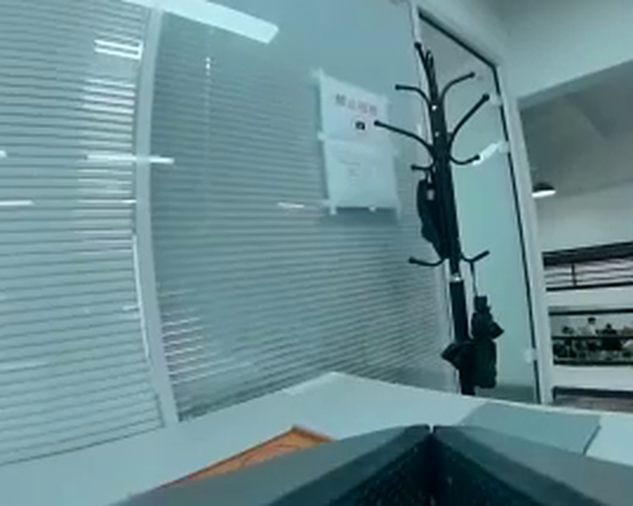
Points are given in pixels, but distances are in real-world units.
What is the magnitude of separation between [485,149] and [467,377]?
5.019 ft

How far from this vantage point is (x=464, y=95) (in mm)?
1878

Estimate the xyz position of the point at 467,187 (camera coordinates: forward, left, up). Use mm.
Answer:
(1783, -797, 366)

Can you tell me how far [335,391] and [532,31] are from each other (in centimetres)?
271.1

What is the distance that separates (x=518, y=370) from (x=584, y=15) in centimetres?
251.8

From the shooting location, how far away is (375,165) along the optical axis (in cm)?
127.0

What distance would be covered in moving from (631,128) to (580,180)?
0.899m

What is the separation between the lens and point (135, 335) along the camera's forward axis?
80.6 centimetres

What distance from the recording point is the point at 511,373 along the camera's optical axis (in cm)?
189.4

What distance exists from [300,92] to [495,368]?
1.074 m

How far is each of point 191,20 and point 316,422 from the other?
1087 mm

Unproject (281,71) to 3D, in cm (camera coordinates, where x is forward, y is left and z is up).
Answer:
(109.6, 13.3, 57.0)

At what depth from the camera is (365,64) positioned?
131.0 centimetres

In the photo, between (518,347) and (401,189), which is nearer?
(401,189)

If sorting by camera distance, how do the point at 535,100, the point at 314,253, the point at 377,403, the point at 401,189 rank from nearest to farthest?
1. the point at 377,403
2. the point at 314,253
3. the point at 401,189
4. the point at 535,100

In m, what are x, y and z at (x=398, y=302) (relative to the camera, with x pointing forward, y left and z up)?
(1.279, -0.296, -0.184)

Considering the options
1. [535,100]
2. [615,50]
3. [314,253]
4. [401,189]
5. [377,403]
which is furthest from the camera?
[535,100]

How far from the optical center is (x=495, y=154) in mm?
1979

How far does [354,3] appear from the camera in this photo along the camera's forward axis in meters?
1.307

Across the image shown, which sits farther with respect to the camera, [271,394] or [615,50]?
[615,50]

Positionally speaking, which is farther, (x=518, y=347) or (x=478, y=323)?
(x=518, y=347)

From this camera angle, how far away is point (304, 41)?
115.5 centimetres

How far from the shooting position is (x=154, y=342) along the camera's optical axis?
821 mm
